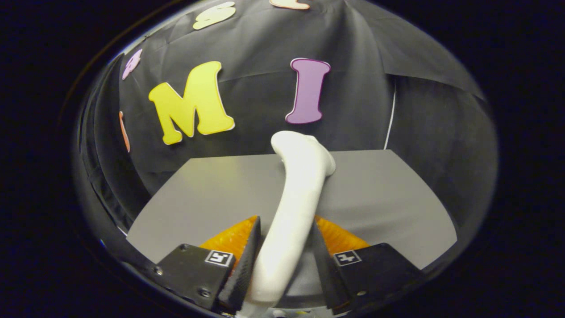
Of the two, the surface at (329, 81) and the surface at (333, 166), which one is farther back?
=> surface at (329, 81)
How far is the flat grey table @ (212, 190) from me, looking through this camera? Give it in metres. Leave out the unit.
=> 0.207
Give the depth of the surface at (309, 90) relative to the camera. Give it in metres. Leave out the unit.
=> 0.425
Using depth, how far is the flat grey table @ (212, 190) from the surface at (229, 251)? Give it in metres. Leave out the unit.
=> 0.150
